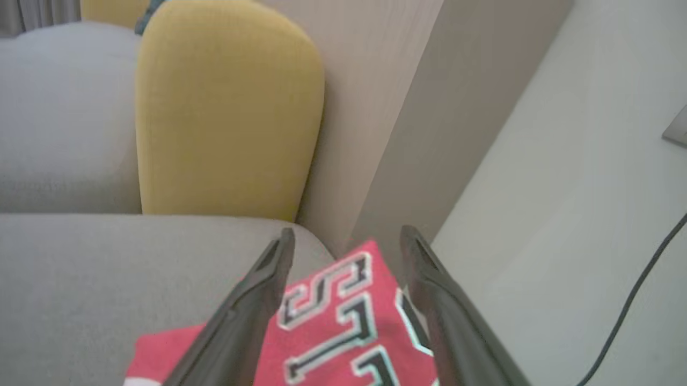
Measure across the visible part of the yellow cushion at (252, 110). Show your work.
Actual size ≈ 29.9 cm
Edge pixels: (136, 110), (323, 110)
Size in the image = 323 - 136 = 187 px
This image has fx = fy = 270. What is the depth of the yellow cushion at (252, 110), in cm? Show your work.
Distance = focal length · actual size / size in the image = 270 · 29.9 / 187 = 43.2 cm
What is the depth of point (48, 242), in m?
0.293
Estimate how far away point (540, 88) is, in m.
0.422
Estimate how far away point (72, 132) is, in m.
0.534
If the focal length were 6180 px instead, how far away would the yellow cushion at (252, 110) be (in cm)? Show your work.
Distance = focal length · actual size / size in the image = 6180 · 29.9 / 187 = 988.1 cm
